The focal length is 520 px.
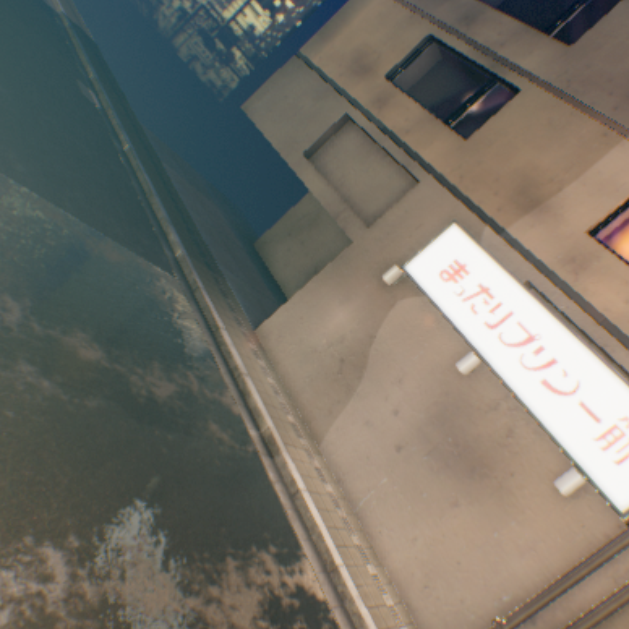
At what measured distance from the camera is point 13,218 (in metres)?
8.30

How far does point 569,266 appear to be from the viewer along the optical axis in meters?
9.42

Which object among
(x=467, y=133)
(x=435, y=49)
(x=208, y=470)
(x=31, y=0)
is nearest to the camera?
(x=208, y=470)

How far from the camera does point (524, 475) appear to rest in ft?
27.7

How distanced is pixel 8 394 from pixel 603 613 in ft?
26.4

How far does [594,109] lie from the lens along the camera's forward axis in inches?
411

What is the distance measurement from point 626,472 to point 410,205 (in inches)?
281

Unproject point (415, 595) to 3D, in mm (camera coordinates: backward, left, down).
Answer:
(-8629, -1753, 4816)

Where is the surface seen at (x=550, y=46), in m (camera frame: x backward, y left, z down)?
(-11.65, -5.42, -6.13)

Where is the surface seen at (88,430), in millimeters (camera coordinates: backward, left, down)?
(-6112, 2558, 1332)

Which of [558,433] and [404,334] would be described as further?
[404,334]

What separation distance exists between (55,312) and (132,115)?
1512cm

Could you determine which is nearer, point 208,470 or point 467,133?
point 208,470

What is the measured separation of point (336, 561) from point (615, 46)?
11659 mm

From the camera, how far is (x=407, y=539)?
29.8 feet

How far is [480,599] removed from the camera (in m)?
8.08

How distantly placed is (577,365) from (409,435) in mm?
3304

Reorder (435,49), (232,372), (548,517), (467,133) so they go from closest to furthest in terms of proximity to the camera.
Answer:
(548,517), (232,372), (467,133), (435,49)

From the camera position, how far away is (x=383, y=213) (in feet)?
41.7

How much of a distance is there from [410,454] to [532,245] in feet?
15.5

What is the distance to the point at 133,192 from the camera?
46.5ft

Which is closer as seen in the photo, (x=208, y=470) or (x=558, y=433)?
(x=208, y=470)

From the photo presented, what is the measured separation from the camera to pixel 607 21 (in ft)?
36.4
